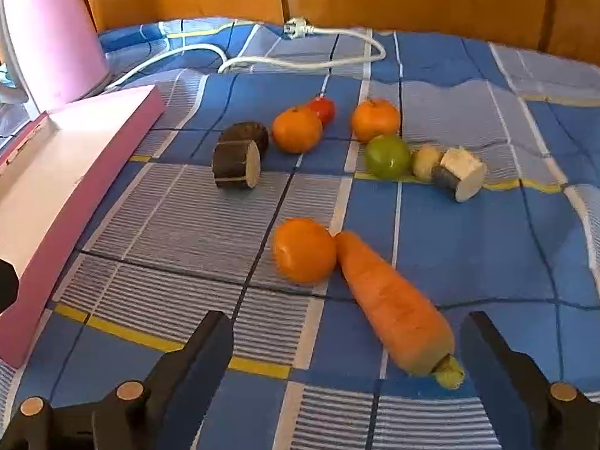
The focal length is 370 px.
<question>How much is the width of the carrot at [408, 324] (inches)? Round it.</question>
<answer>roughly 1 in</answer>
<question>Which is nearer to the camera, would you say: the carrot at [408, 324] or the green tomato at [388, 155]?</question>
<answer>The carrot is nearer.</answer>
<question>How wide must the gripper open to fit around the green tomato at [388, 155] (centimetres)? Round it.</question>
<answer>I'd say 3 cm.</answer>
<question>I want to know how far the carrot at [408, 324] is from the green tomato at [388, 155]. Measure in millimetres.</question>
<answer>132 mm</answer>
